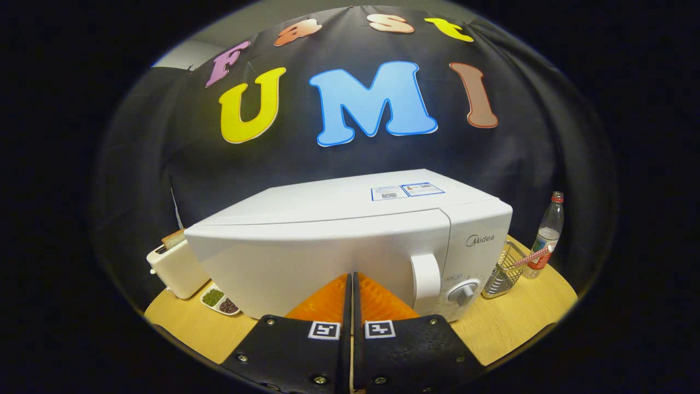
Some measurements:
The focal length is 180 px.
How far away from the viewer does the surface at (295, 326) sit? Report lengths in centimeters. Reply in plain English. Relative to the camera, the surface at (295, 326) sits at a depth of 6.2 cm.
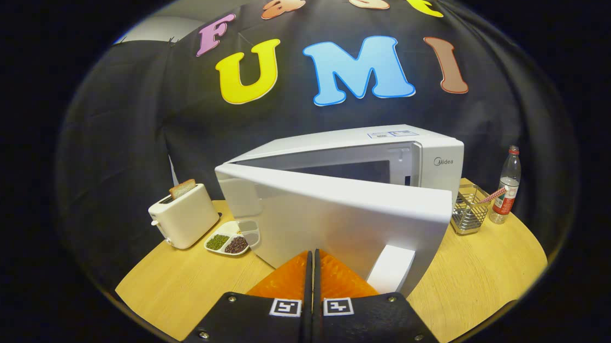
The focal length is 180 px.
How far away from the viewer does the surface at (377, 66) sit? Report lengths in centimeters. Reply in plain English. Relative to the camera, the surface at (377, 66) sits at a depth of 46.9 cm.
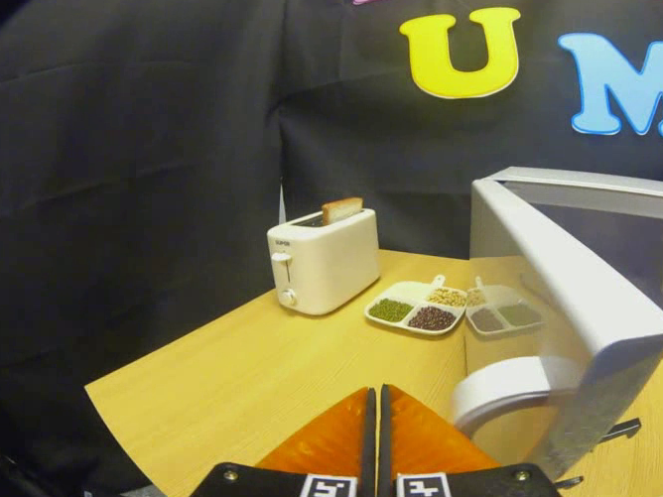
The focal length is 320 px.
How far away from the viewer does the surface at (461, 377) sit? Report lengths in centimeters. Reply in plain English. Relative to the camera, the surface at (461, 377) sits at a depth of 34.4 cm.
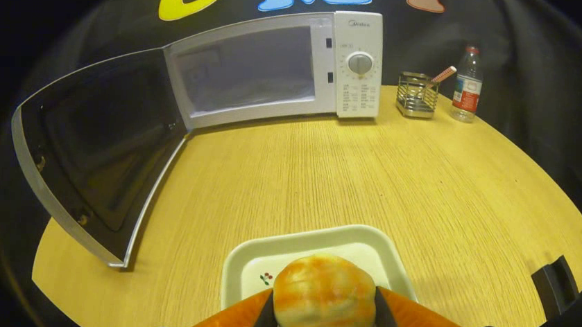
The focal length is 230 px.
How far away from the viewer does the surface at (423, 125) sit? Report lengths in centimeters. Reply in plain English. Relative to the camera, the surface at (423, 125) sits at a depth of 39.2 cm.
